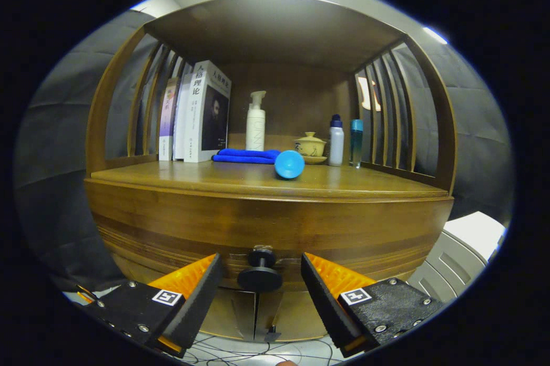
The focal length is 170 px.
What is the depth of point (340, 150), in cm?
35.5
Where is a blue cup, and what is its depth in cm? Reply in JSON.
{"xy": [289, 163], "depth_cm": 17.8}
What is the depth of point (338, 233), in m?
0.143
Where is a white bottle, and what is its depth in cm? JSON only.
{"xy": [254, 114], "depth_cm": 36.7}
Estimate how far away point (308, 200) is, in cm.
13.8
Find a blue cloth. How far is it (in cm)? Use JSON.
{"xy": [228, 155], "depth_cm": 34.9}
